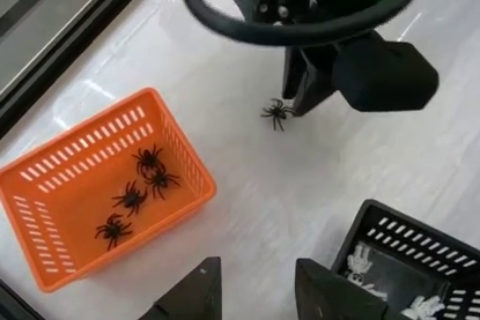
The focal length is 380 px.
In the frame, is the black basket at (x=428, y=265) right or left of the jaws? Right.
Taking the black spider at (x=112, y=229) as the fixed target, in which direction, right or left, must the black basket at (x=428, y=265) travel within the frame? Left.
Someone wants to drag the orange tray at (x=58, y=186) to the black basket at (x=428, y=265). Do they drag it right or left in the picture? Right.
